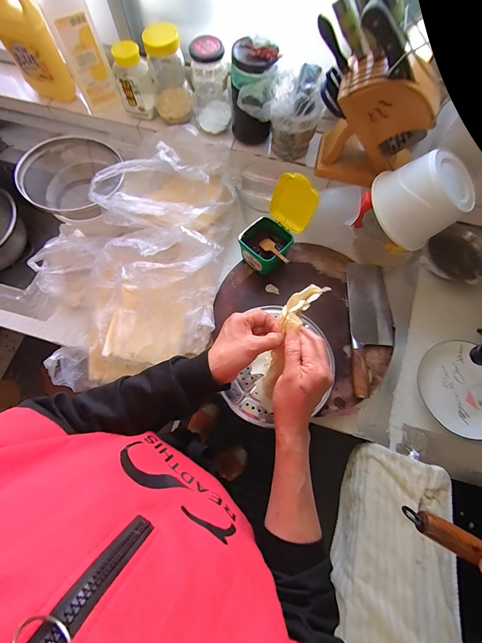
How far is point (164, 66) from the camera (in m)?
0.592
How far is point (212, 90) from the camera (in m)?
0.596
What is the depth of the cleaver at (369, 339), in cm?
60.7
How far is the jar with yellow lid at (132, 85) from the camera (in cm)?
66.0
